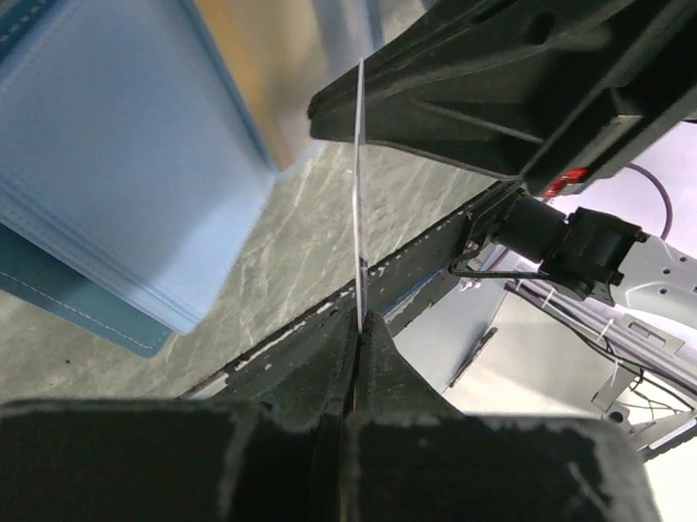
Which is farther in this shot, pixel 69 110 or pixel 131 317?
pixel 131 317

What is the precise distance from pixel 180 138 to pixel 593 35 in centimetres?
11.7

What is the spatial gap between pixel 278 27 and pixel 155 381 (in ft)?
0.506

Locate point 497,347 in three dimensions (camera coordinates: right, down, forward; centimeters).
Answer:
(35.7, 20.5, 110.4)

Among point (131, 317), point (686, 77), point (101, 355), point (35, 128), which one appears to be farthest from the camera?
point (101, 355)

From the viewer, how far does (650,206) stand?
0.680 meters

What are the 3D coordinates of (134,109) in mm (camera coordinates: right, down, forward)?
(-53, -38, 121)

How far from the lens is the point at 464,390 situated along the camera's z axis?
1174 millimetres

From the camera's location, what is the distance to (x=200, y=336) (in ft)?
0.723

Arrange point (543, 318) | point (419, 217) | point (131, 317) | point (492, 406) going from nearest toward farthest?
point (131, 317)
point (419, 217)
point (543, 318)
point (492, 406)

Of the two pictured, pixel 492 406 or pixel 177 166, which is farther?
pixel 492 406

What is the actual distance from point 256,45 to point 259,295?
12.8 cm

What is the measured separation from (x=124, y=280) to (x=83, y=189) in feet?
0.094

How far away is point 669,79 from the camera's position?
12.5cm

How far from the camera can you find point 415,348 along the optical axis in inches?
21.56

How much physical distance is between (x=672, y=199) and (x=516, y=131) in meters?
0.656

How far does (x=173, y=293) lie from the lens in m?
0.152

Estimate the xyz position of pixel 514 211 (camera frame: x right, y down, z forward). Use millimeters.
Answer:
(177, -53, 494)

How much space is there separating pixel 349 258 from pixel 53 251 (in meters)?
0.197

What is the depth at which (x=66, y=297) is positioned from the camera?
5.01 inches

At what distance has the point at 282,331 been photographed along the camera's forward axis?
0.918ft

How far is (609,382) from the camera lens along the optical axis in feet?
2.897

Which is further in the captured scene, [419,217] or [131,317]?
[419,217]
